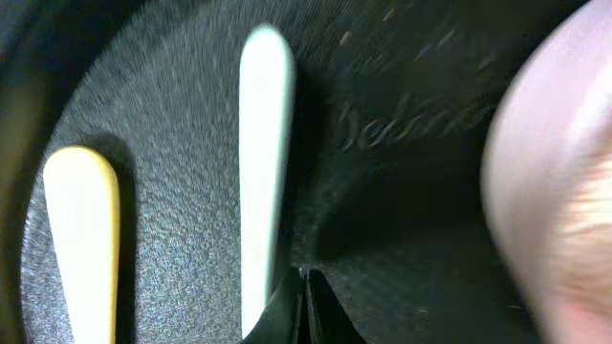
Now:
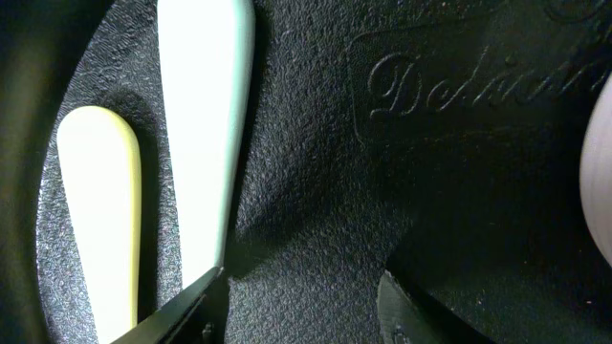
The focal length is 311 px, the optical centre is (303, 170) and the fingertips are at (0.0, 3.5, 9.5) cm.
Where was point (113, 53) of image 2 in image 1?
[95, 102]
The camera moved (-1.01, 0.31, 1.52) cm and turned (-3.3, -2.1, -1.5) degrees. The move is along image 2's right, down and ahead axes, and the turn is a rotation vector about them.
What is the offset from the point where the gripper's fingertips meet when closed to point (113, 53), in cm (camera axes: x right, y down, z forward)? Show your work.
Same point in image 1: (95, 102)
Lens distortion: small
Without the rotation = (95, 102) rotated by (3.3, 2.1, 1.5) degrees = (110, 80)
Shift in y = 80 - 53 = 27 px
Pixels from centre = 80 - 170 = -90 px
Depth = (focal length * move down - pixels from centre * move ahead) / shift = (311 * 0.31 - (-90) * 1.52) / 27 = (96.41 - (-136.8)) / 27 = 233.21 / 27 = 8.6 cm
Right of the camera = (x - centre x) * depth / focal length = (113 - 303) * 8.6 / 311 = -5.3 cm
Down from the camera = (y - centre y) * depth / focal length = (53 - 170) * 8.6 / 311 = -3.2 cm
From the fingertips = (right, down, depth) - fingertips = (-5.3, -3.2, 8.6) - (0.0, 3.5, 9.5) = (-5.3, -6.7, -0.9) cm
Between the fingers? no
